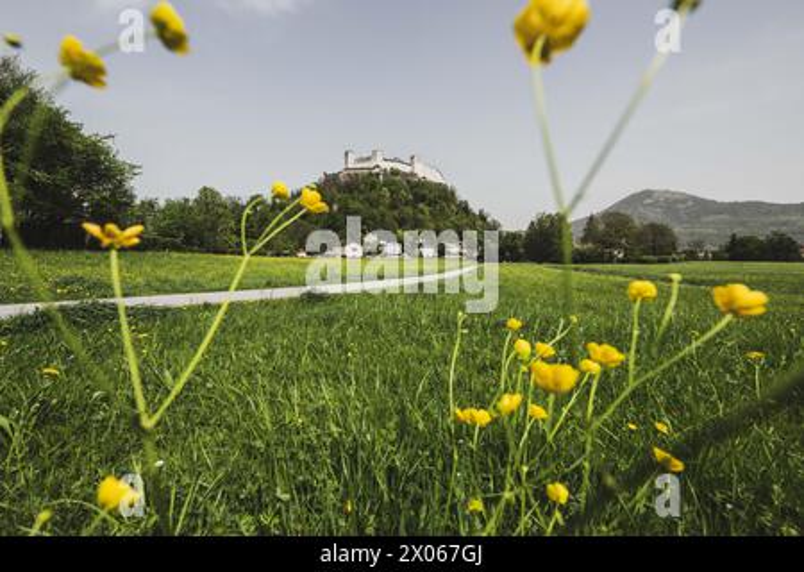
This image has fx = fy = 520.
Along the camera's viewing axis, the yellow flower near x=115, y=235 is 230 mm out.
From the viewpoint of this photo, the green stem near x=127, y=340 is 231 mm away.
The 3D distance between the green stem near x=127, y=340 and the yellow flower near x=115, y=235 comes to 47 mm.
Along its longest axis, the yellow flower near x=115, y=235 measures 25 mm.
